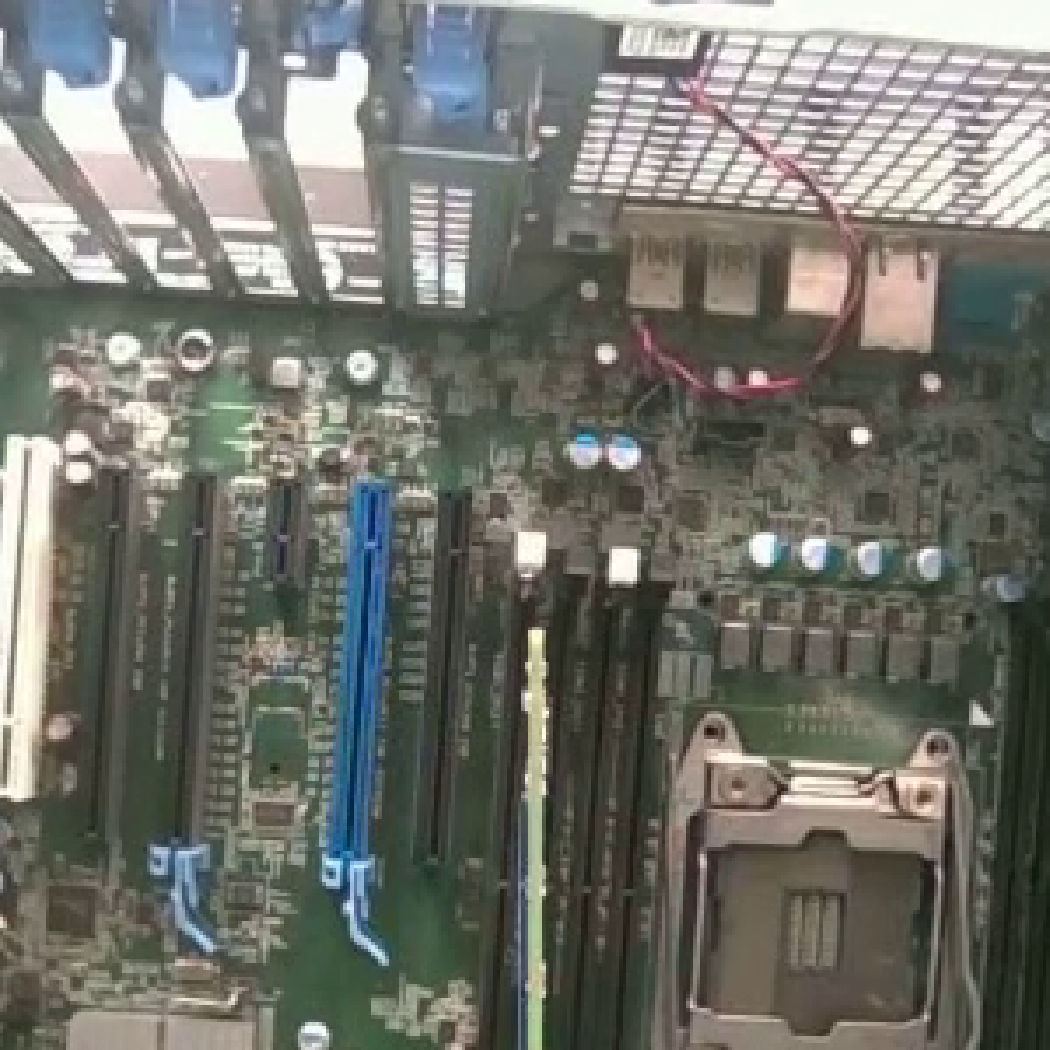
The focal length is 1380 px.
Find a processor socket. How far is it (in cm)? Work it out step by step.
Position in the image: (810, 876)
Endpoints: (662, 919), (966, 936)
Apparent size = sqrt((966 - 662)^2 + (936 - 919)^2) = 304 px
Real size ≈ 7.5 cm
Depth = focal length * real size / apparent size = 1380 * 7.5 / 304 = 34.0 cm
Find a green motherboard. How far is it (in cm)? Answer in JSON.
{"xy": [1006, 467], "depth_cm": 33.9}
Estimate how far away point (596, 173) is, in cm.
28.8
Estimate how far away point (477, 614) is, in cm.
33.6
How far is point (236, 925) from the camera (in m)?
0.337
